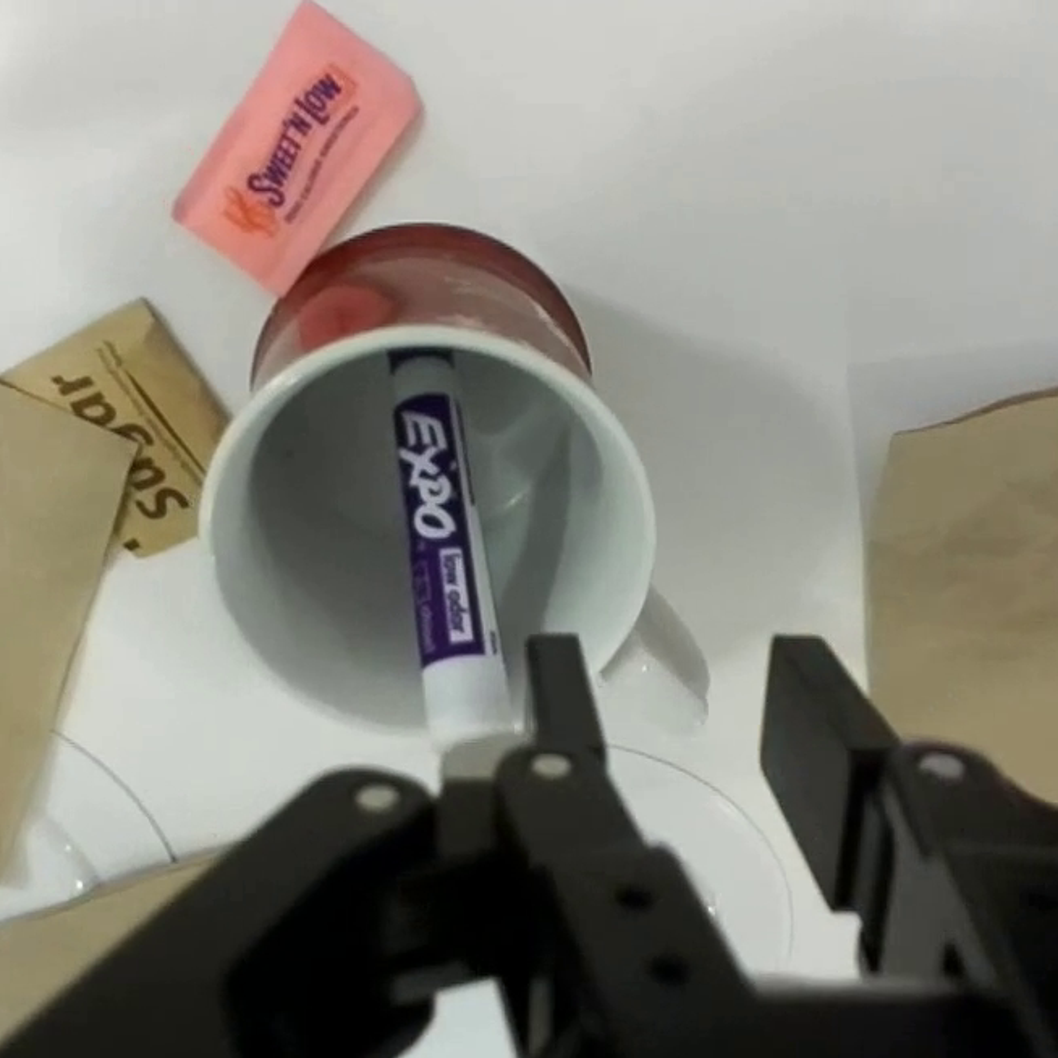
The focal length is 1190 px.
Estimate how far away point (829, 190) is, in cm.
29.6
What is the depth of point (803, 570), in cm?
34.7
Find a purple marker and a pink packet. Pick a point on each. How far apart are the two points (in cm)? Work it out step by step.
Purple marker: at (468, 701), depth ≈ 25.3 cm
Pink packet: at (324, 115), depth ≈ 27.7 cm
Gap in the image plane ≈ 13.8 cm
Depth gap = 27.7 - 25.3 = 2.4 cm
Total distance = sqrt(gap in the image plane^2 + depth gap^2) = sqrt(13.8^2 + 2.4^2) = 14.0 cm
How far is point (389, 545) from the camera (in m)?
0.321
